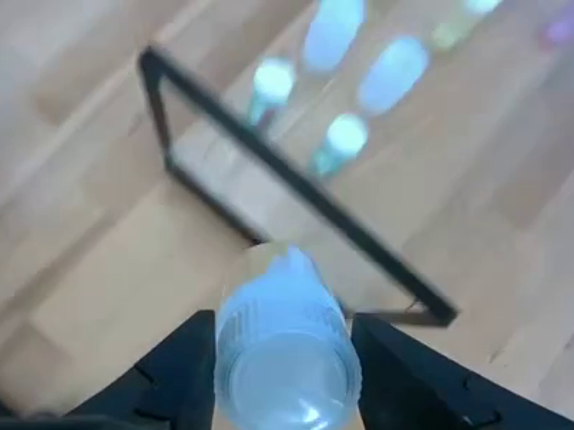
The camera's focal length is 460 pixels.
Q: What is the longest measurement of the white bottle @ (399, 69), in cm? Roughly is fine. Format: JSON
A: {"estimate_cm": 6}
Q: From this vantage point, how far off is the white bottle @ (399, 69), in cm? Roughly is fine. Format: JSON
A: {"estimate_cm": 32}
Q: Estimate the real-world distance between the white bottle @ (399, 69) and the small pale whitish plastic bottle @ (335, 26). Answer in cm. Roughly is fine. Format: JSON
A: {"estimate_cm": 5}
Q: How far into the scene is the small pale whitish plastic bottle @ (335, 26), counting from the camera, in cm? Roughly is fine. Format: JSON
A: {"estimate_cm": 32}
